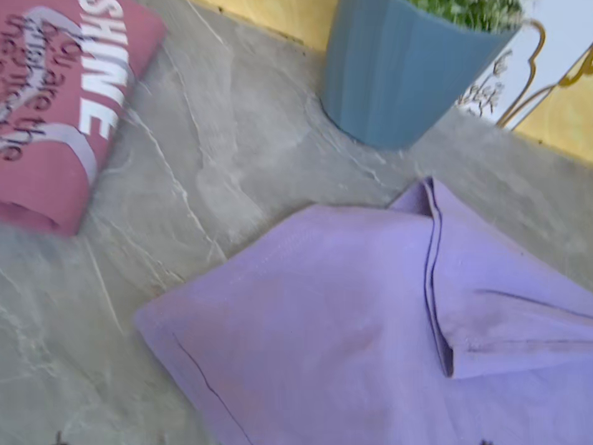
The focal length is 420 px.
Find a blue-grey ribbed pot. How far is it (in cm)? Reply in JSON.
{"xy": [403, 62], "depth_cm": 29.8}
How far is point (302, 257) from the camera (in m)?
0.296
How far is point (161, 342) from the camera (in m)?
0.240
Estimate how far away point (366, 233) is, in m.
0.307
